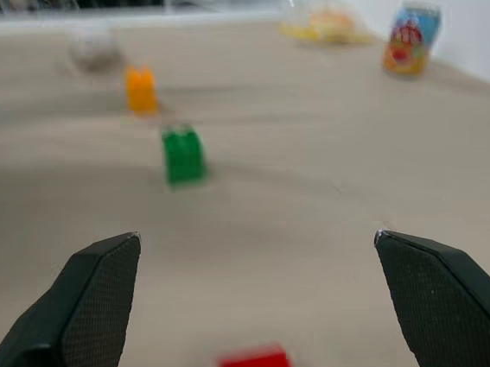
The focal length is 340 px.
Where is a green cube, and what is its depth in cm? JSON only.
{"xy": [185, 166], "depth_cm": 28.0}
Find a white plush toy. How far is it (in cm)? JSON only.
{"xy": [93, 45], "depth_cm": 46.9}
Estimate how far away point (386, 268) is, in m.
0.096
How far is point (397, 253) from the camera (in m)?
0.090
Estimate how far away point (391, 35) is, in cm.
50.2
